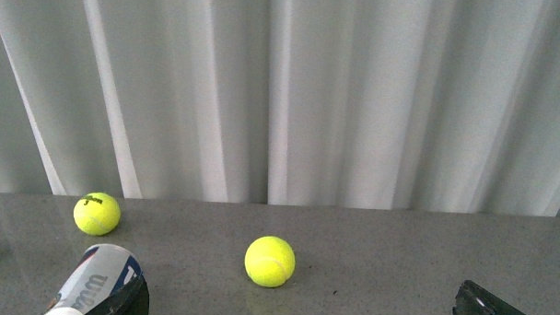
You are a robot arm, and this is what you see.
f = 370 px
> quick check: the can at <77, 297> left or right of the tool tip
left
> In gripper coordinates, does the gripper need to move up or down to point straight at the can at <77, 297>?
down
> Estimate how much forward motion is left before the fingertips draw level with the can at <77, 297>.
approximately 16.8 cm
